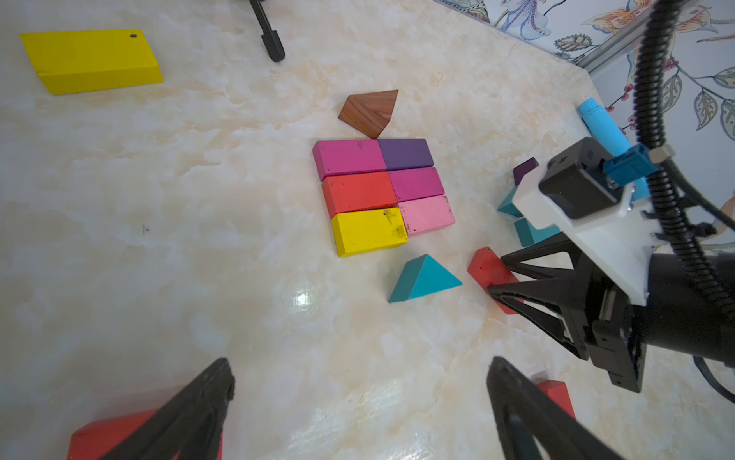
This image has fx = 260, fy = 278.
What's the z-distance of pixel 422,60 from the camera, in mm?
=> 338 mm
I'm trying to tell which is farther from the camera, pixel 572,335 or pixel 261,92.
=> pixel 261,92
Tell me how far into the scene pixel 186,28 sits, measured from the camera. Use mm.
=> 207 mm
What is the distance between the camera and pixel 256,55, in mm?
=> 229 mm
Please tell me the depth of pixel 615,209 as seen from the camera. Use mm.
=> 133 mm
